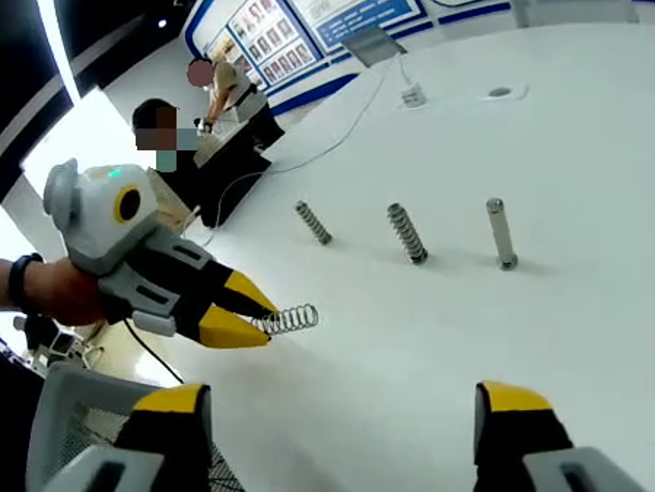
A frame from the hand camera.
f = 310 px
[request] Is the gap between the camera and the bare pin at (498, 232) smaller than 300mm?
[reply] yes
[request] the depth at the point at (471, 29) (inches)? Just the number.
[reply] 61.9
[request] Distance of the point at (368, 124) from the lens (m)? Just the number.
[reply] 0.573
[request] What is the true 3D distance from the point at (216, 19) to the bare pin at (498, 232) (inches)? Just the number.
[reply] 168.9
